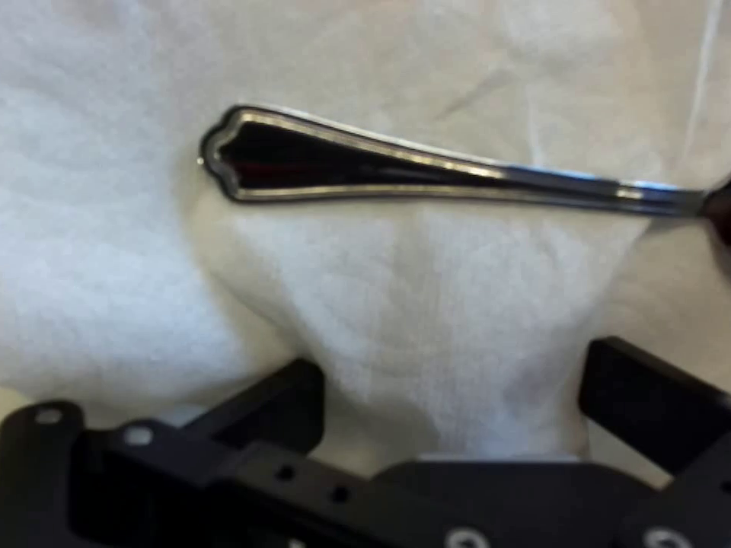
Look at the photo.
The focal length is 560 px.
The spot at pixel (123, 324) and the spot at pixel (558, 195) differ in depth, and the closer of them is the spot at pixel (123, 324).
From the viewpoint of this photo, the white napkin near (365, 274) is 13 centimeters away.
From the viewpoint of this photo, the spot at pixel (488, 71) is 13 centimeters away.
Seen from the camera, the shiny spoon near (488, 181) lies at a depth of 14 centimeters.
Taking depth into account, the white napkin near (365, 274) and the shiny spoon near (488, 181) are 4 centimeters apart.
Judging by eye, the spot at pixel (450, 132) is 13 centimeters from the camera.
The distance between the camera and the spot at pixel (473, 119) comes out to 13 centimeters.
